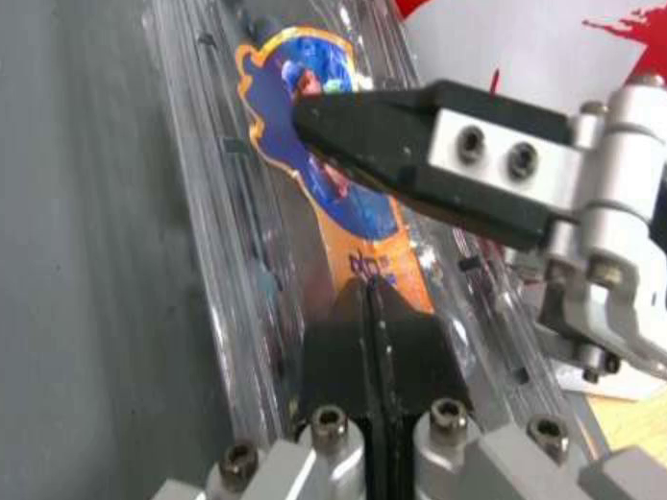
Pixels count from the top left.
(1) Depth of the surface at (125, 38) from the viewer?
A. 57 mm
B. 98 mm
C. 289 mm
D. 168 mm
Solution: D
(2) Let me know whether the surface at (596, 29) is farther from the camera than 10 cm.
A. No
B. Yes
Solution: B
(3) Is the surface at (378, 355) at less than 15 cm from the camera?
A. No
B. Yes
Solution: B
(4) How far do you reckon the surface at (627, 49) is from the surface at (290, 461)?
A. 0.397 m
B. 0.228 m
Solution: B
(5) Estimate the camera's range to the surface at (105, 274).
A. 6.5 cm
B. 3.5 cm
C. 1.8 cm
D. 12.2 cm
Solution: D
